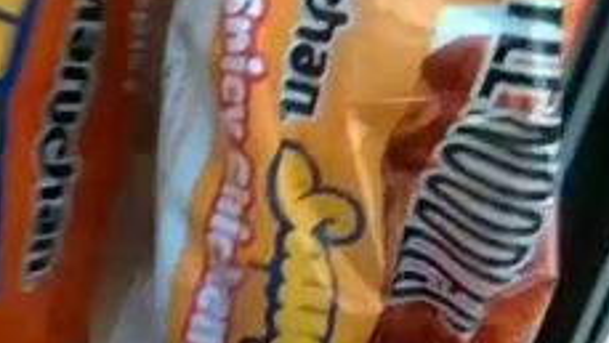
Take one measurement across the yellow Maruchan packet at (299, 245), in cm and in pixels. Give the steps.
Real size ≈ 4.8 cm
Endpoints: (155, 218), (549, 292)
Size in pixels = √((549 − 155)² + (292 − 218)²) = 401 px
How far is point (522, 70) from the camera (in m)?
0.096
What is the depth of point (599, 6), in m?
0.161
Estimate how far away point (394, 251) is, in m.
0.104
